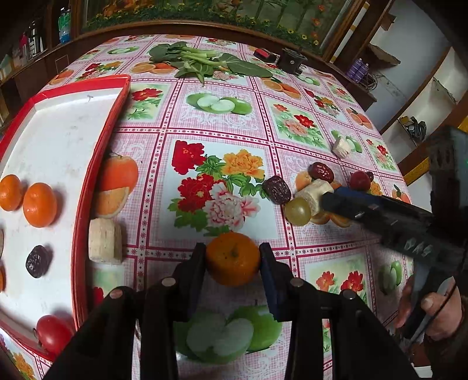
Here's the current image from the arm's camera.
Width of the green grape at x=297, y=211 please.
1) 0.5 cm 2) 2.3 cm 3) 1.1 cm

2) 2.3 cm

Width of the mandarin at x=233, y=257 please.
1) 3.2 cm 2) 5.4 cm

1) 3.2 cm

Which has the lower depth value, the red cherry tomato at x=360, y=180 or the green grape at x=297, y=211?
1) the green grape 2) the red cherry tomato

1) the green grape

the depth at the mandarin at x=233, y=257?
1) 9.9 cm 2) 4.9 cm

1) 9.9 cm

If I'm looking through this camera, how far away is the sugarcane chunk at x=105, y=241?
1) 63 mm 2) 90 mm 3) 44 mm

2) 90 mm

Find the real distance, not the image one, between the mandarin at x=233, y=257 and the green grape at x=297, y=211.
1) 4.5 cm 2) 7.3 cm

2) 7.3 cm

